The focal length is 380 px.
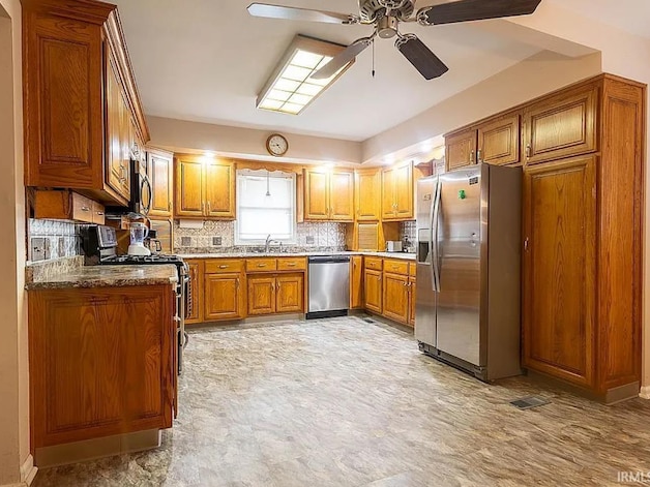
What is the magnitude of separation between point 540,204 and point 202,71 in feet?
9.96

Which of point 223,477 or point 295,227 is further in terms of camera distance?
point 295,227

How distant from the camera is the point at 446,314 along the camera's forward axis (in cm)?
341

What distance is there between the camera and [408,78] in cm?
344

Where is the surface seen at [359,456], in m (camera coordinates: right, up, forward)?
(0.18, -1.12, 2.00)

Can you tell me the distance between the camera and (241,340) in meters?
4.29

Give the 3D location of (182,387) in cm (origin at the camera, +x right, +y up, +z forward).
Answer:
(-109, -110, 294)

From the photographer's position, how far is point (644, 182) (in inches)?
110

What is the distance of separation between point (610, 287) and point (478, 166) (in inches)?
49.7

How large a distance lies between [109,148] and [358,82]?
7.37 feet

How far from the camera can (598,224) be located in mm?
2639

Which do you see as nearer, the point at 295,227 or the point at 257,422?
the point at 257,422

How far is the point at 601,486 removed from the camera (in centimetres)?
175

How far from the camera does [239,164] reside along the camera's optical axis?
5383 mm

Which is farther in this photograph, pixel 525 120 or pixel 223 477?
pixel 525 120

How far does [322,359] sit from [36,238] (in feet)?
8.09

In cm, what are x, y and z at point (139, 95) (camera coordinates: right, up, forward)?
(-176, 140, 362)

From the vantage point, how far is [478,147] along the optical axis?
3617mm

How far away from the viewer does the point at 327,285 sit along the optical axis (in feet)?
17.7

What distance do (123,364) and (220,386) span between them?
1.07m

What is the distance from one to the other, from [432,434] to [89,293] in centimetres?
204

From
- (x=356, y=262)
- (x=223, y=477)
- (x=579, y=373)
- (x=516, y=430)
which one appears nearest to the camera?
(x=223, y=477)

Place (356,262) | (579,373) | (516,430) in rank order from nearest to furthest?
(516,430)
(579,373)
(356,262)
